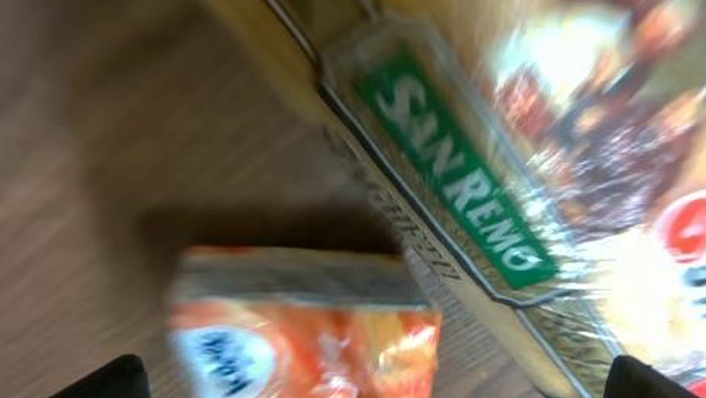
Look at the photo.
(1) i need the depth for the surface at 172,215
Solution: 14.9 cm
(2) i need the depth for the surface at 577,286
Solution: 11.9 cm
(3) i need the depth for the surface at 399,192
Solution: 11.4 cm
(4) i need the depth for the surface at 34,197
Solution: 14.5 cm
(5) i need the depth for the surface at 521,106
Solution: 9.5 cm
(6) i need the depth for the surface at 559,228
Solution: 11.0 cm
